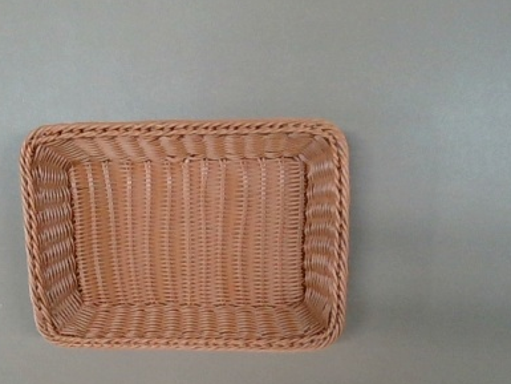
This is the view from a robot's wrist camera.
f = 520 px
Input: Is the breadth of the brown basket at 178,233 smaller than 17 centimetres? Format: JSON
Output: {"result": false}
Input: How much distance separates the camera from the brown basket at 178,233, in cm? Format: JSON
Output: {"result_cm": 60.6}
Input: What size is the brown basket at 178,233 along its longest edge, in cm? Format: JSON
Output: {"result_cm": 34.3}
